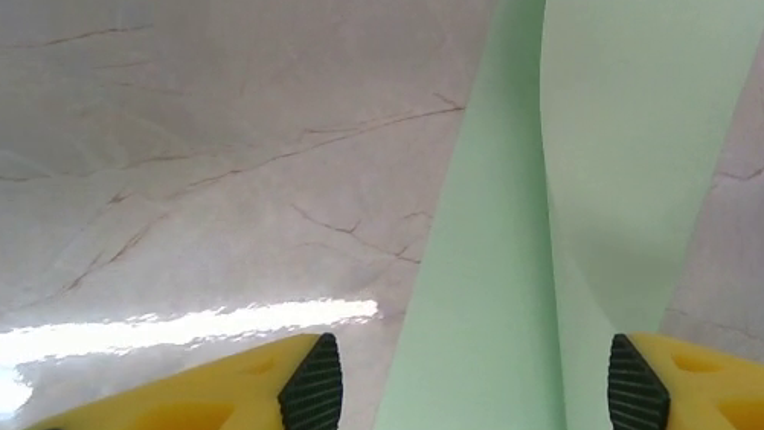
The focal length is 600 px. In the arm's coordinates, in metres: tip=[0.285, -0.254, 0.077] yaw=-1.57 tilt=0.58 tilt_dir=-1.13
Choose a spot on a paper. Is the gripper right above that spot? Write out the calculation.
Paper: pixel (600, 166)
Going straight down, the gripper lands at: (345, 239)
Error right in the image ≈ 0.077 m
Error up in the image ≈ 0.007 m
Image right, in the arm's axes = (cos(yaw), sin(yaw)) = (cos(-1.57), sin(-1.57)) = (0.001, -1.000)
Image up, in the arm's axes = (-sin(yaw), cos(yaw)) = (1.000, 0.001)
Move = error right × image right + error up × image up = 0.077 × (0.001, -1.000) + 0.007 × (1.000, 0.001) = (0.007, -0.077) m
New position = tip + move = (0.285, -0.254) + (0.007, -0.077) = (0.292, -0.331) m
Distance to move = √(0.007² + (-0.077)²) = 0.077 m
Lined up (within 0.02 m)? 0.077 ≥ 0.02, so no
